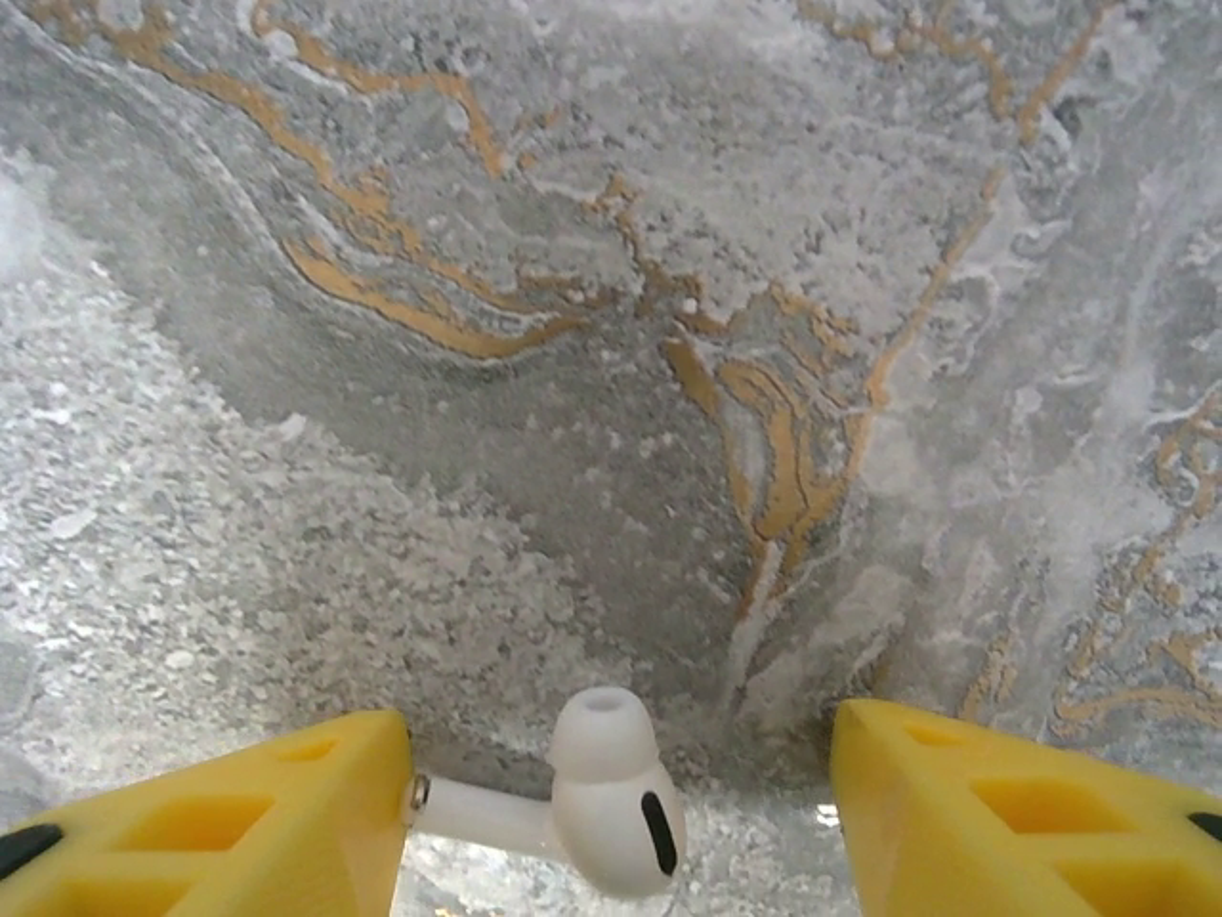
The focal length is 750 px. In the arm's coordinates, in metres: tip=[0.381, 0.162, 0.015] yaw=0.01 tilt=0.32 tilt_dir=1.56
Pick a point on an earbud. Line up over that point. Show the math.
Earbud: pixel (613, 816)
Spot straight below the gripper: (621, 741)
Error right in the image ≈ -0.001 m
Error up in the image ≈ -0.002 m
Image right, in the arm's axes = (cos(yaw), sin(yaw)) = (cos(0.01), sin(0.01)) = (1.000, 0.010)
Image up, in the arm's axes = (-sin(yaw), cos(yaw)) = (-0.010, 1.000)
Move = error right × image right + error up × image up = -0.001 × (1.000, 0.010) + (-0.002) × (-0.010, 1.000) = (-0.001, -0.002) m
Target = tip + move = (0.381, 0.162) + (-0.001, -0.002) = (0.380, 0.160) m
Length of the move = √((-0.001)² + (-0.002)²) = 0.002 m
Lined up to begin with (within 0.02 m)? 0.002 < 0.02, so yes
